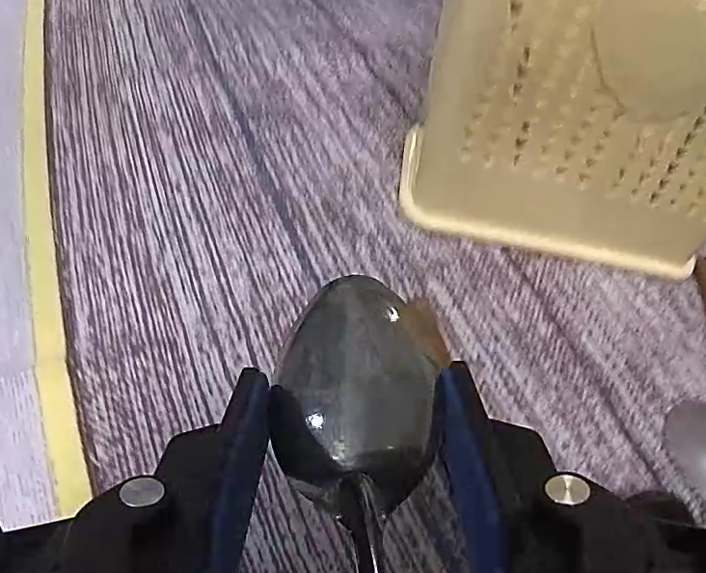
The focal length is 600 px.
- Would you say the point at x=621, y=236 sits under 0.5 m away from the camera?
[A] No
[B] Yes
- B
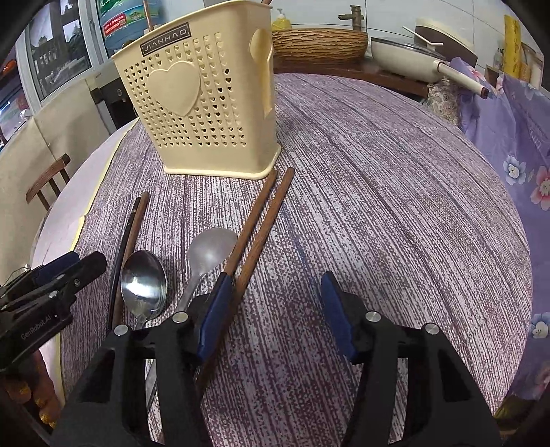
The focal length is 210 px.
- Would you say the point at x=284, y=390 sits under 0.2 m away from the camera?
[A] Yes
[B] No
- A
